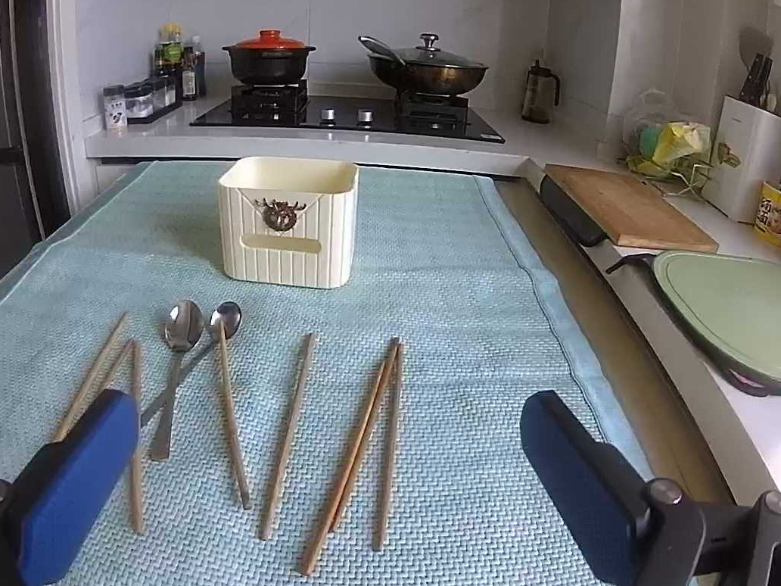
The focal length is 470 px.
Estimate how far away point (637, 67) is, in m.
0.870
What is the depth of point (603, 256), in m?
0.579
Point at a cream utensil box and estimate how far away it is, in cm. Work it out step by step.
Position in the image: (286, 210)
Endpoints: (220, 218), (355, 225)
Size in the image = √((355 − 220)² + (225 − 218)²) = 135 px
Real size ≈ 16.0 cm
Depth = focal length × real size ÷ size in the image = 470 × 16.0 ÷ 135 = 55.7 cm
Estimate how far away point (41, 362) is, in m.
0.421
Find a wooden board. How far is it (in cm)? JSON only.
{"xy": [630, 210], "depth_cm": 63.3}
